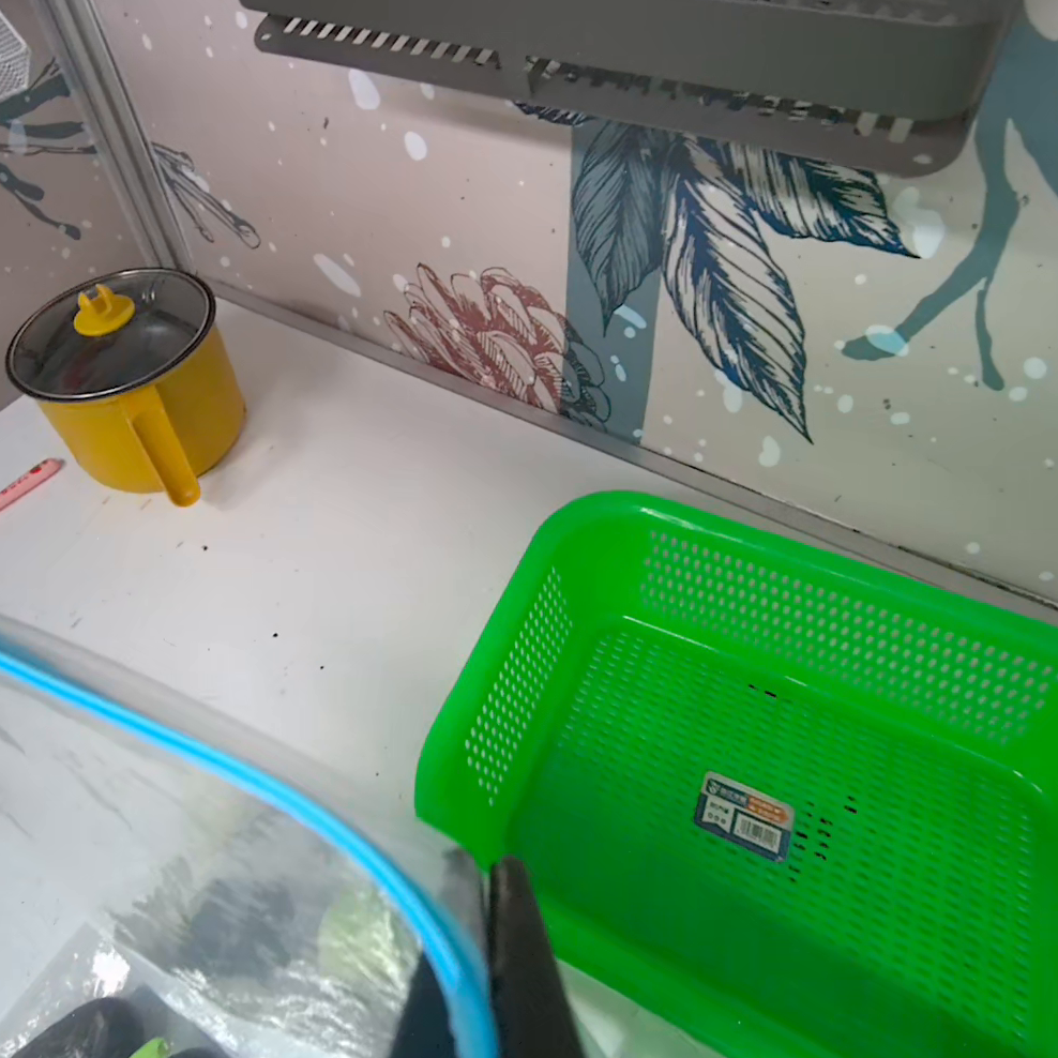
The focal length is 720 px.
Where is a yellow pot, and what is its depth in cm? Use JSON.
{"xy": [123, 368], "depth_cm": 57.8}
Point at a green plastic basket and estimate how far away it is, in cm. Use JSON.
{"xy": [973, 953], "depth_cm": 39.2}
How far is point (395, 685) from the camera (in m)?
0.526
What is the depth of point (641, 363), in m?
0.638
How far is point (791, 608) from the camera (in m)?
0.473
